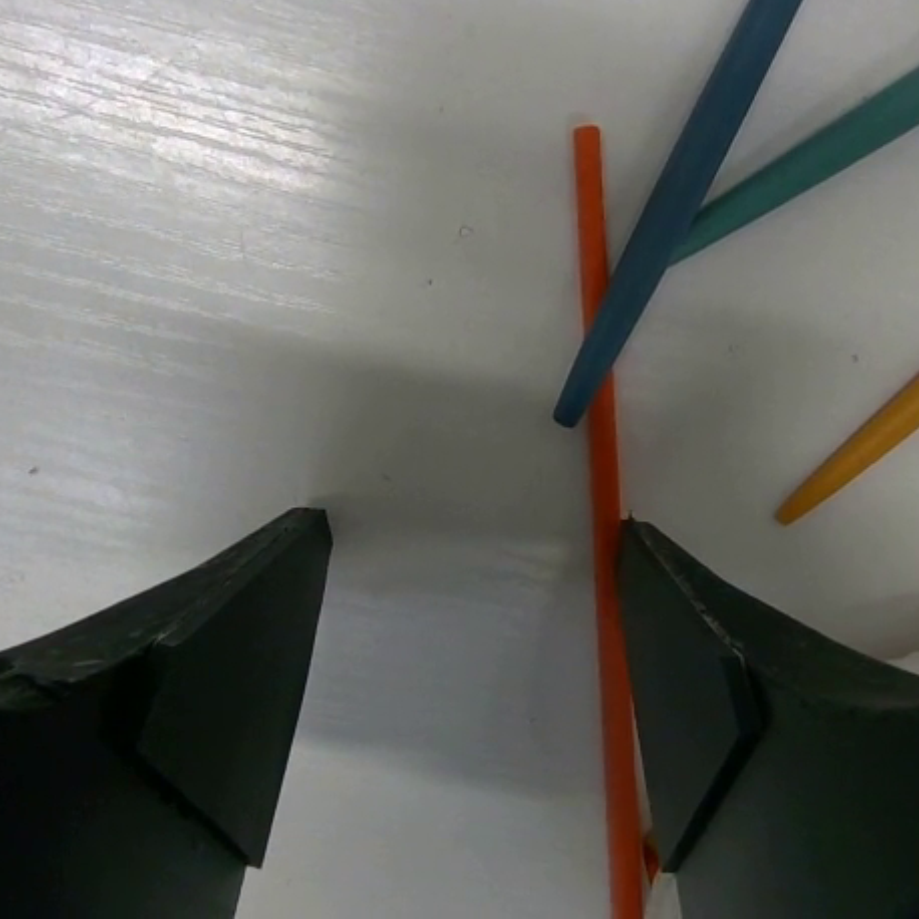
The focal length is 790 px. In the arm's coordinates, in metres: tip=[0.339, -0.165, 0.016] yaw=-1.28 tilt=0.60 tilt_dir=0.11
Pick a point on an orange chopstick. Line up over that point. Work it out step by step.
Orange chopstick: pixel (588, 165)
Where the gripper would land: (463, 521)
Error right in the image: about 0.021 m
Error up in the image: about 0.066 m
Image right, in the arm's axes = (cos(yaw), sin(yaw)) = (cos(-1.28), sin(-1.28)) = (0.287, -0.958)
Image up, in the arm's axes = (-sin(yaw), cos(yaw)) = (0.958, 0.287)
Move = error right * image right + error up * image up = 0.021 * (0.287, -0.958) + 0.066 * (0.958, 0.287) = (0.069, -0.001) m
New position = tip + move = (0.339, -0.165) + (0.069, -0.001) = (0.408, -0.166) m
Distance to move = sqrt(0.069^2 + (-0.001)^2) = 0.069 m
Lined up before moving (within 0.02 m)? 0.069 >= 0.02, so no
